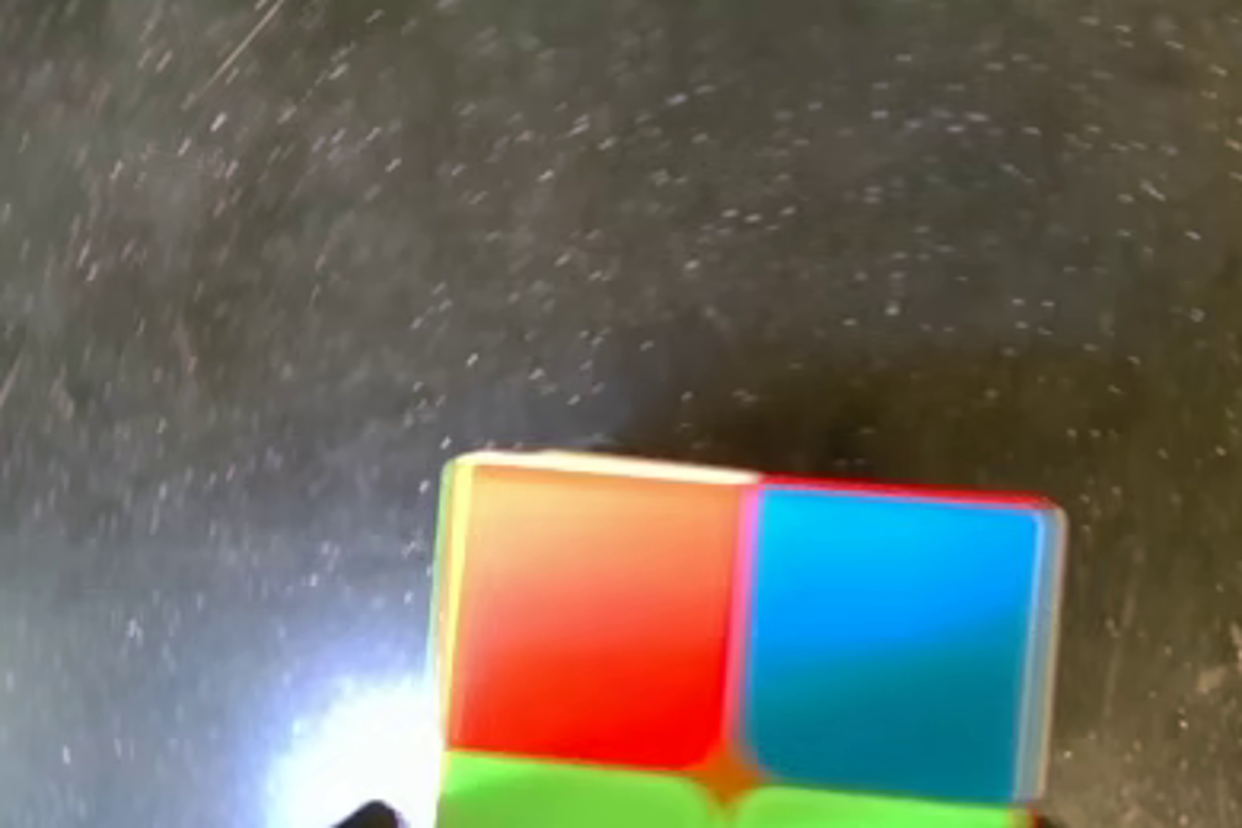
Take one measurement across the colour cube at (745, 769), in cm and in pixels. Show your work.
Physical size ≈ 4.7 cm
Opposite edges: (446, 744), (1036, 795)
Apparent size = √((1036 − 446)² + (795 − 744)²) = 592 px
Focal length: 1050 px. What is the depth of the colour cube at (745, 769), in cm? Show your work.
Distance from the camera = focal length × physical size ÷ apparent size = 1050 × 4.7 ÷ 592 = 8.3 cm
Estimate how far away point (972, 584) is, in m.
0.081
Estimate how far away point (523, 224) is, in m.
0.136
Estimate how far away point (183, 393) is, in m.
0.140
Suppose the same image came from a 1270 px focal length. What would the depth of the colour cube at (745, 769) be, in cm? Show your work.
Distance from the camera = focal length × physical size ÷ apparent size = 1270 × 4.7 ÷ 592 = 10.1 cm
